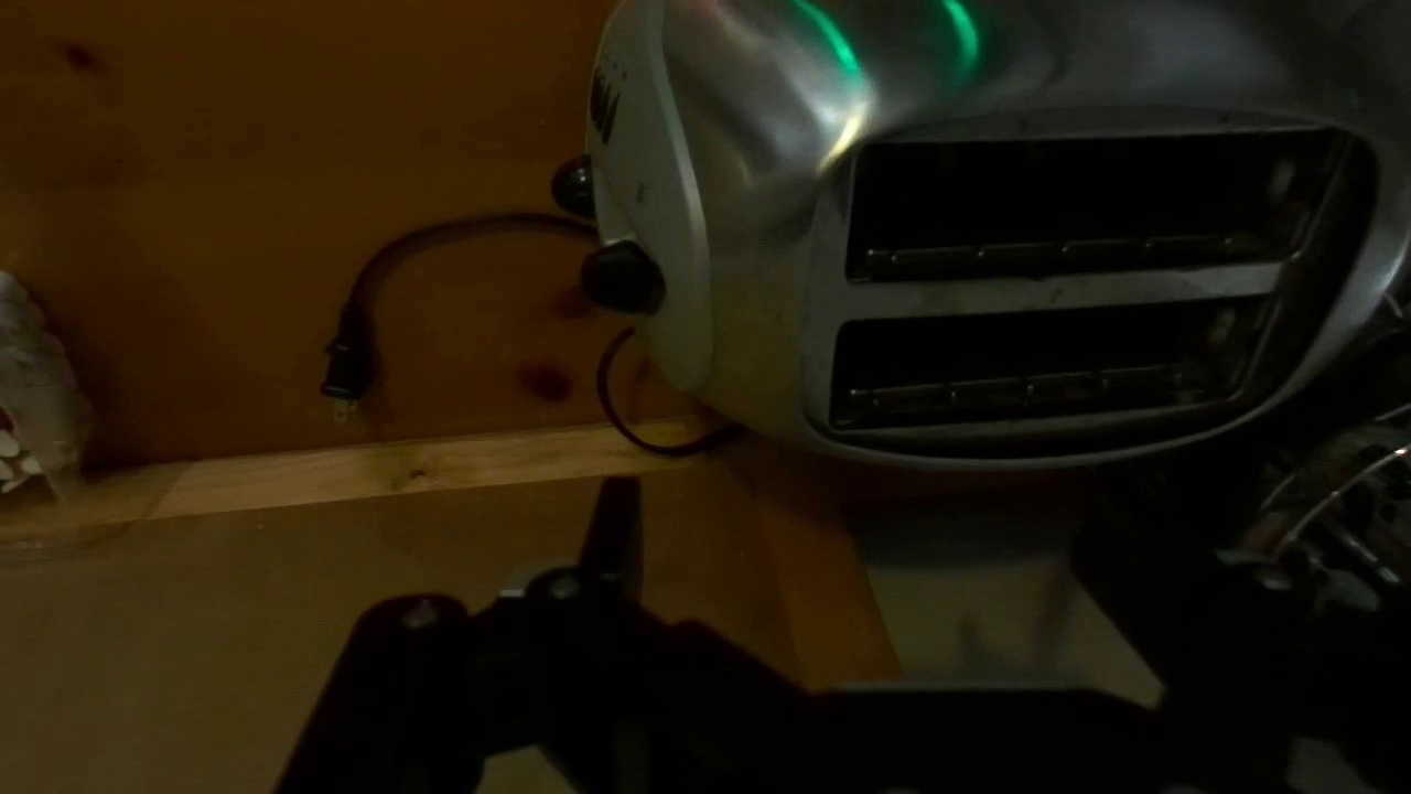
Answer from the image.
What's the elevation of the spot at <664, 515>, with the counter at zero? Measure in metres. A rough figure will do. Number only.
0.07

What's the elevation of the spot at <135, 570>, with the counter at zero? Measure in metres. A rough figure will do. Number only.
0.08

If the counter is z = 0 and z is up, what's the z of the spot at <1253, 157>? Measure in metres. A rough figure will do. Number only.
0.17

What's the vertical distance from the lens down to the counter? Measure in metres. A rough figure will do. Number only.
0.38

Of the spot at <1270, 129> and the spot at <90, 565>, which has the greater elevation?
spot at <1270, 129>

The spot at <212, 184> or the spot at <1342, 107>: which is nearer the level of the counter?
spot at <212, 184>

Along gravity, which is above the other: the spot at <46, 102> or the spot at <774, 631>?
spot at <774, 631>

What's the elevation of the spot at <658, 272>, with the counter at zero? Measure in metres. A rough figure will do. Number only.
0.16

